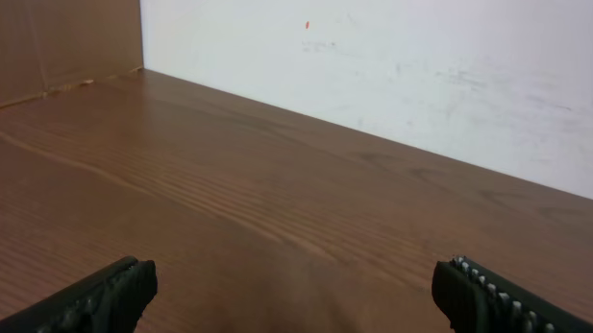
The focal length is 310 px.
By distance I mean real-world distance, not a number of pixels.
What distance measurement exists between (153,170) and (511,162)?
0.600m

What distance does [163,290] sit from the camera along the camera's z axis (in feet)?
0.851

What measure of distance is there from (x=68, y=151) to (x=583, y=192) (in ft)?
2.705

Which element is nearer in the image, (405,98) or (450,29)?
(450,29)

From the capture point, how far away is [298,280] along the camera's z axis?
0.961 feet

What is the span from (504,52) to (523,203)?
0.245 m

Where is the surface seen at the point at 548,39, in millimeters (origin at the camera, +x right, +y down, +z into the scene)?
(384, -194, 471)

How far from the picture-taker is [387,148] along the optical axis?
575mm

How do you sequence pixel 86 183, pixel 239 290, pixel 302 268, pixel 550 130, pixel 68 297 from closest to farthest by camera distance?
1. pixel 68 297
2. pixel 239 290
3. pixel 302 268
4. pixel 86 183
5. pixel 550 130

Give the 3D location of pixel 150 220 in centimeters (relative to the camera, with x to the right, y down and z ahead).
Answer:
(-15.1, 5.6, 32.1)

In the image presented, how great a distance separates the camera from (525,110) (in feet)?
1.713

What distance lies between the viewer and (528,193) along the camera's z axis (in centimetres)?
52.8

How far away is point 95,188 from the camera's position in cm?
34.6

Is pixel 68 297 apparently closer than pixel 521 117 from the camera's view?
Yes

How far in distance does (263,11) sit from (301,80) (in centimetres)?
14.2

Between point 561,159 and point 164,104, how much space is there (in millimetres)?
709

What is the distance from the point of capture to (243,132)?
1.713 feet

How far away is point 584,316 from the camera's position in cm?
32.1

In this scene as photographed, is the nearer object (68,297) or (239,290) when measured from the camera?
(68,297)

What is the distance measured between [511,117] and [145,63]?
2.421ft

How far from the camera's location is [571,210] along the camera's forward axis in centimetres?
50.4

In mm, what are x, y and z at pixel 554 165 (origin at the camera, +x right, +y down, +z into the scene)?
(458, -2, 549)

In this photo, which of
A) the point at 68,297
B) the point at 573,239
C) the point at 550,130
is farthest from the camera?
the point at 550,130
